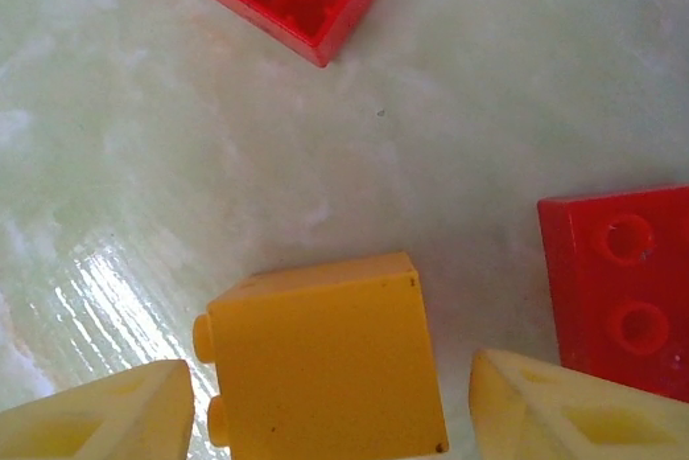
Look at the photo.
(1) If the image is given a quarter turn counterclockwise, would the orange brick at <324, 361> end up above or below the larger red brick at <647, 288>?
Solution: below
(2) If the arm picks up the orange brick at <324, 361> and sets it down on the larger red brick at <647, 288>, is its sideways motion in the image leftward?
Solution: no
